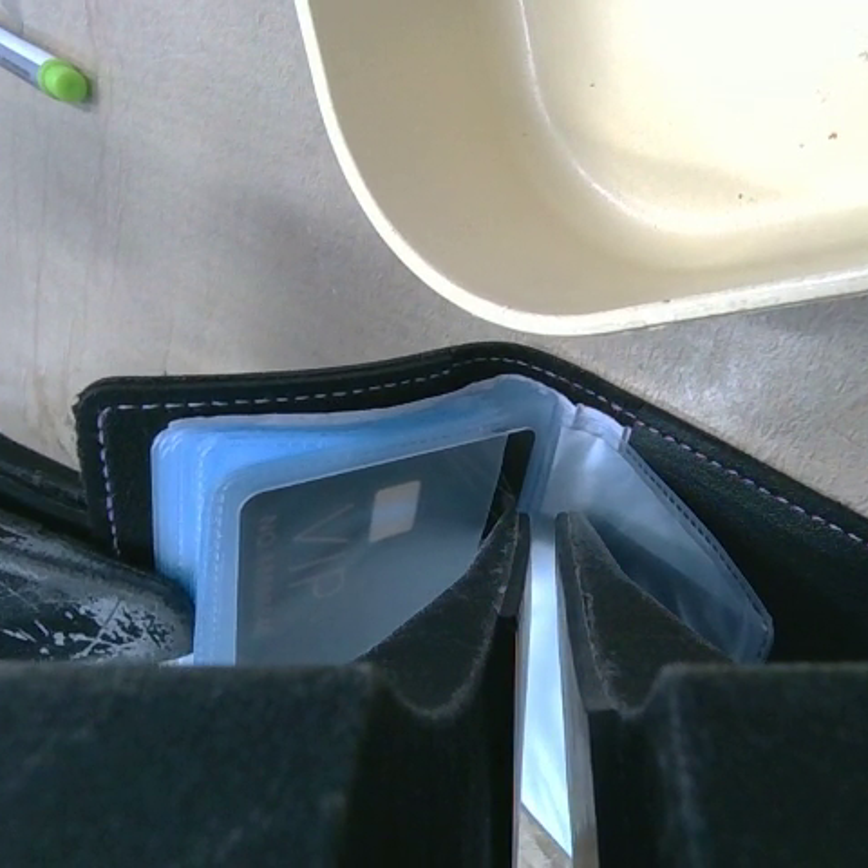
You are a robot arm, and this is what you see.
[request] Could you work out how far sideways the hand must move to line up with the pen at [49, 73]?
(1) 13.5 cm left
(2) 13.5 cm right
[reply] (1)
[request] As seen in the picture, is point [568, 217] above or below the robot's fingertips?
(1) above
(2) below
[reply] (1)
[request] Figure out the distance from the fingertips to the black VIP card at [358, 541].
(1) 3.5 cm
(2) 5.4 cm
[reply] (1)
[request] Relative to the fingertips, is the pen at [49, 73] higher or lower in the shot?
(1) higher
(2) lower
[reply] (1)
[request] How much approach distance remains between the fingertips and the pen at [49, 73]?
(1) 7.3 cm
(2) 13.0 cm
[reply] (2)
